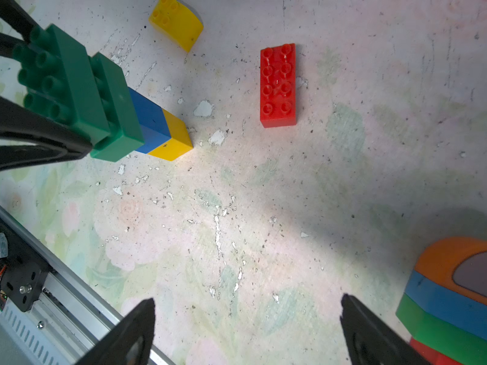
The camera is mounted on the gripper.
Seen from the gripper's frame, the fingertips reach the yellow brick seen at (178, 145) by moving 6.7 cm left, 3.1 cm up and 14.3 cm forward.
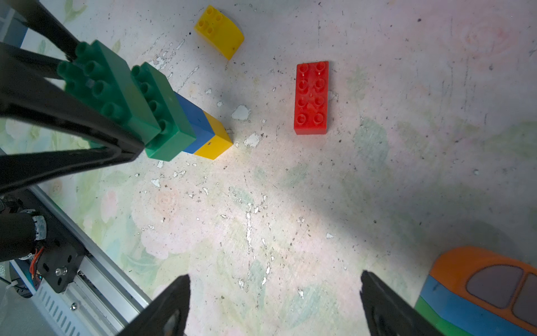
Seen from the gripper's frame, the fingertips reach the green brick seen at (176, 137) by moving 6.8 cm left, 5.0 cm up and 6.7 cm forward.
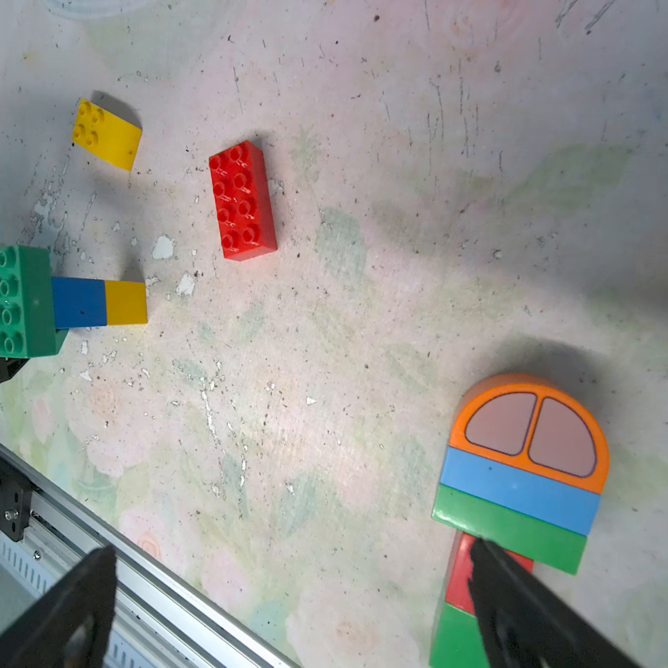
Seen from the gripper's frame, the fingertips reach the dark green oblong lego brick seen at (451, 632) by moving 8.6 cm right, 12.3 cm down and 5.1 cm forward.
